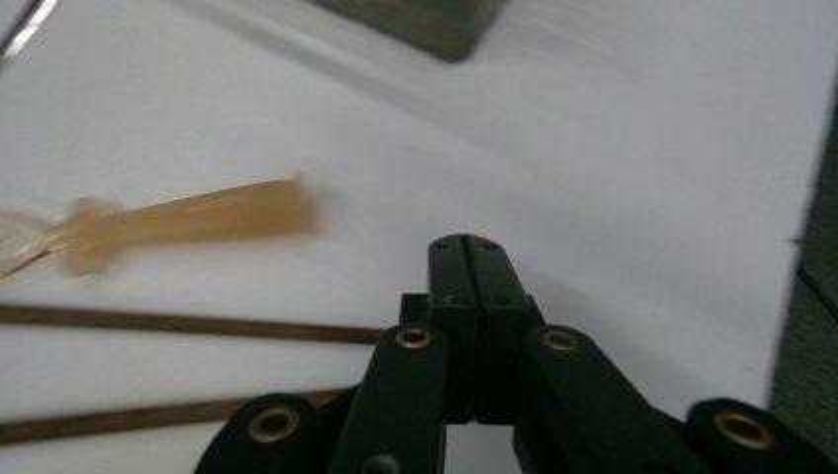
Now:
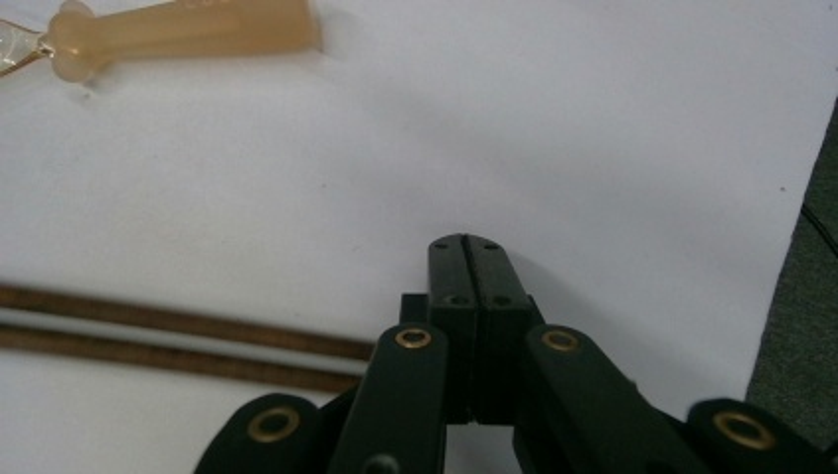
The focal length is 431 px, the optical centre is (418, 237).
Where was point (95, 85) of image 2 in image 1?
[101, 272]
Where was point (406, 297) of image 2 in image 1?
on the gripper
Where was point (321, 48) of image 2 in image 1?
[311, 229]
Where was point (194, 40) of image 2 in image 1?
[195, 236]
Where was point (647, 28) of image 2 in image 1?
[612, 200]
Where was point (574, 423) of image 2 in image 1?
on the gripper
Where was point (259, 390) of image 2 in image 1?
out of view
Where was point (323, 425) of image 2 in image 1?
on the gripper
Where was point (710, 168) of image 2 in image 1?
[676, 341]
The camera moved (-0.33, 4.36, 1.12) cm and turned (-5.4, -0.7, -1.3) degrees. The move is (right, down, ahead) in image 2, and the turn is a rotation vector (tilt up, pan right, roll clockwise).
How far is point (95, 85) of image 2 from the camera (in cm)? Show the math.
Match in image 1: (101, 272)
Lens distortion: small
Without the rotation = (101, 272) rotated by (5.4, 0.7, 1.3) degrees = (110, 224)
Disparity in y = 224 − 85 = 139 px
Pixels from centre = 224 − 237 = -13 px
Depth = (focal length × move down − pixels from centre × move ahead) ÷ disparity = (431 × 4.36 − (-13) × 1.12) ÷ 139 = (1879.16 − (-14.56)) ÷ 139 = 1893.72 ÷ 139 = 13.6 cm
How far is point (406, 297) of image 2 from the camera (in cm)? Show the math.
Match in image 1: it moves with the camera, so can't triangulate
Estimated depth ≈ 9.0 cm
